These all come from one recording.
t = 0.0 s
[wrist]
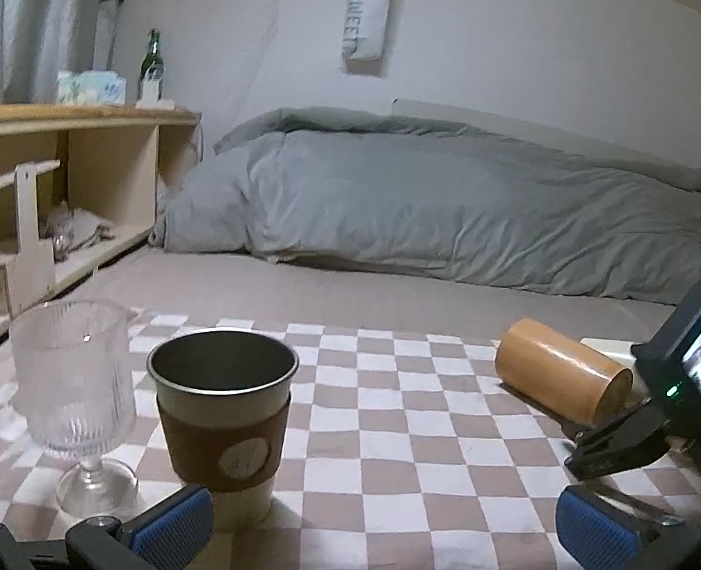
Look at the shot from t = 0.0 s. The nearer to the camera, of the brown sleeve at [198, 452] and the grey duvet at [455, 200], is the brown sleeve.
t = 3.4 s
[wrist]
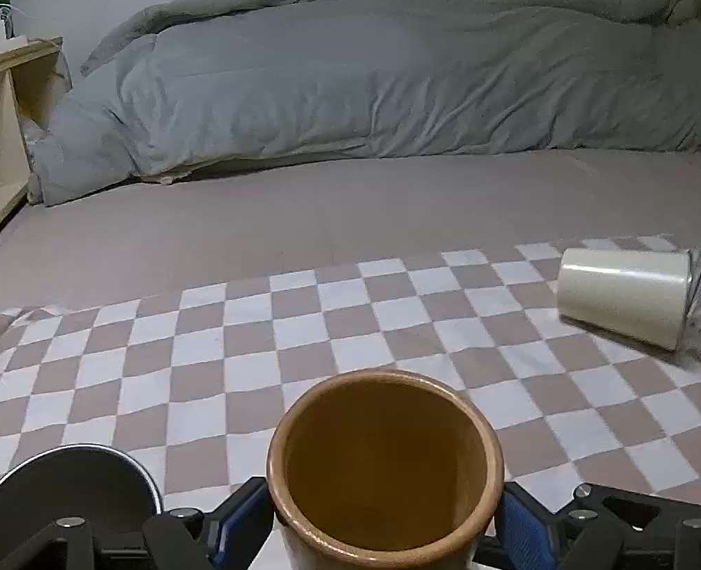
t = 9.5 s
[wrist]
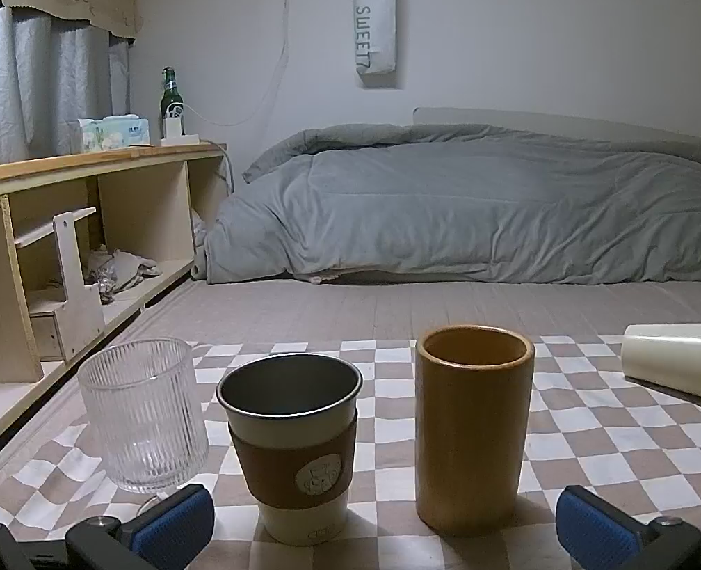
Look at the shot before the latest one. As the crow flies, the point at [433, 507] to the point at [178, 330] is thirty centimetres.
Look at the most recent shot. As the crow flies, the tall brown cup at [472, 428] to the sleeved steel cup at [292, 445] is ten centimetres.
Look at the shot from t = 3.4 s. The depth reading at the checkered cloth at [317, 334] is forty centimetres.
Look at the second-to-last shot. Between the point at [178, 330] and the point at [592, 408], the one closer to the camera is the point at [592, 408].
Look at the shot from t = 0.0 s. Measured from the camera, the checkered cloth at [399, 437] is forty centimetres away.
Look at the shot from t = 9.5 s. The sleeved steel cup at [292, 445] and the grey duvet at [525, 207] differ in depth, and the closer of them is the sleeved steel cup.
